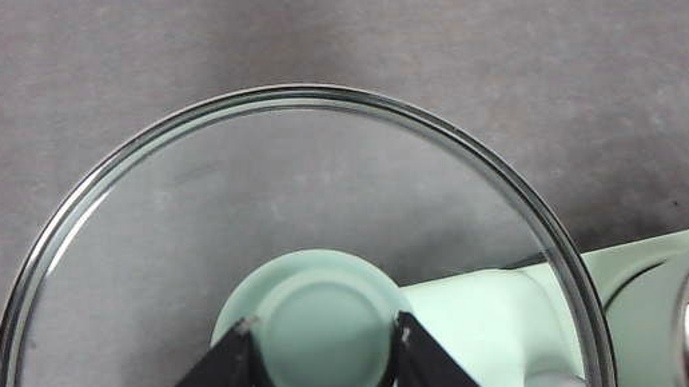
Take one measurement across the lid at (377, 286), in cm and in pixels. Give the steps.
Real size: about 15.7 cm
Edges: (11, 300), (588, 279)
Size in the image = sqrt((588 - 11)^2 + (300 - 279)^2) = 577 px
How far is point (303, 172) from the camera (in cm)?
44.2
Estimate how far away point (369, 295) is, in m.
0.117
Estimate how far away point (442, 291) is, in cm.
33.3
